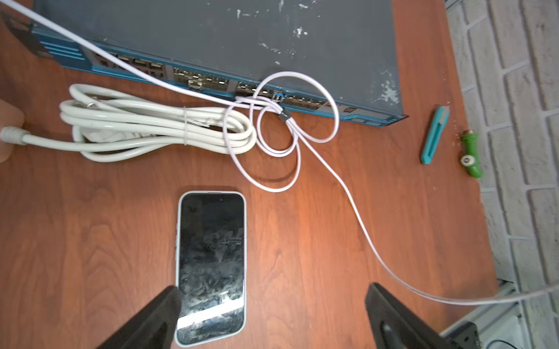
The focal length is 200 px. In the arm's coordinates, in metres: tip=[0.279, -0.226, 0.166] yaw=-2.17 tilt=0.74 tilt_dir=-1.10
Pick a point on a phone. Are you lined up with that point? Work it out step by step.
Phone: at (211, 265)
Spot straight below the gripper: (225, 247)
Offset right in the image ≈ -0.013 m
Offset up in the image ≈ -0.018 m
Image right, in the arm's axes = (cos(yaw), sin(yaw)) = (cos(-2.17), sin(-2.17)) = (-0.564, -0.826)
Image up, in the arm's axes = (-sin(yaw), cos(yaw)) = (0.826, -0.564)
Move = offset right * image right + offset up * image up = -0.013 * (-0.564, -0.826) + (-0.018) * (0.826, -0.564) = (-0.008, 0.021) m
Target = tip + move = (0.279, -0.226) + (-0.008, 0.021) = (0.271, -0.205) m
Distance to move = sqrt((-0.008)^2 + 0.021^2) = 0.022 m
Lined up (within 0.02 m)? 0.022 >= 0.02, so no
